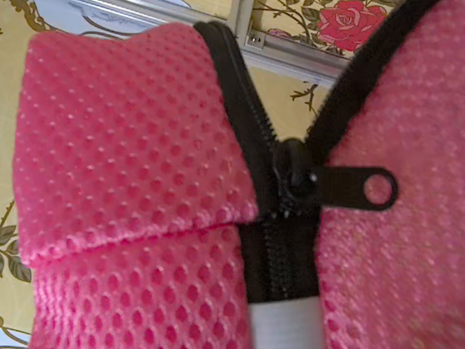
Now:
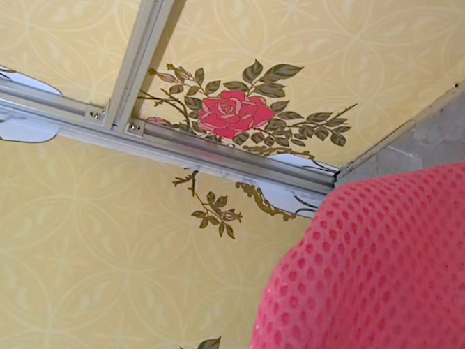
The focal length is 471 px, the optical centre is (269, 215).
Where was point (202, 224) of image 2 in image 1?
hidden
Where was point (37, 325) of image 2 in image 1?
hidden
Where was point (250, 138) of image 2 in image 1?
hidden
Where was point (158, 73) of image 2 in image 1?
out of view
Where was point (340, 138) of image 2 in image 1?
out of view
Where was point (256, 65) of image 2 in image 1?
out of view
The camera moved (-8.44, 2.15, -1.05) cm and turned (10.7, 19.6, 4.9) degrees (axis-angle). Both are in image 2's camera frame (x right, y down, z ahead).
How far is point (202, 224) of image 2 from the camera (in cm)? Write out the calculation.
Match in image 1: hidden, so can't triangulate
Depth by eye: about 80.6 cm
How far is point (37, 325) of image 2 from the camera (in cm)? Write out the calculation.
Match in image 1: hidden, so can't triangulate
Depth by eye: about 63.5 cm
